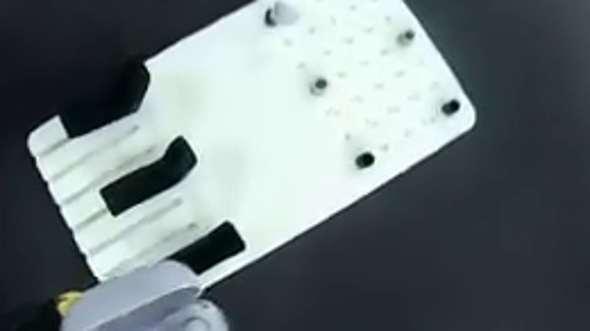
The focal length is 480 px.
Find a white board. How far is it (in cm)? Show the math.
Position in the image: (280, 105)
Opposite edges: (193, 36), (306, 230)
Apparent span = sqrt((306 - 193)^2 + (230 - 36)^2) = 225 px
Actual span ≈ 15.8 cm
Depth = focal length * actual span / apparent span = 480 * 15.8 / 225 = 33.7 cm
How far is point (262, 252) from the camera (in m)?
0.321
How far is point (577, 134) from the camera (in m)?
0.322
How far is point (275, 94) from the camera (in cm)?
32.2
